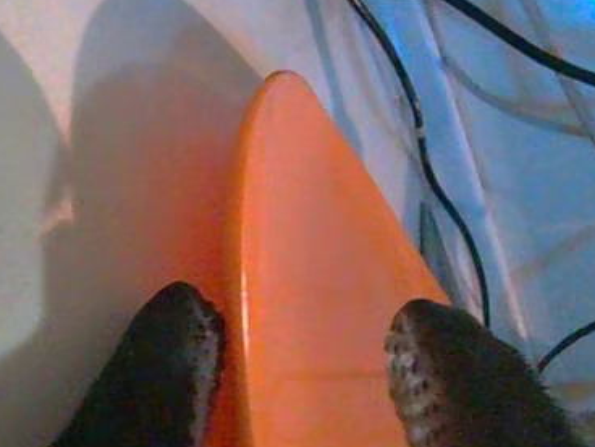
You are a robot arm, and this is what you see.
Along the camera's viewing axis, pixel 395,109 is 390 millimetres out.
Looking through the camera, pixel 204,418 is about 75 millimetres away.
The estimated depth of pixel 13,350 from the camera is 79 millimetres.
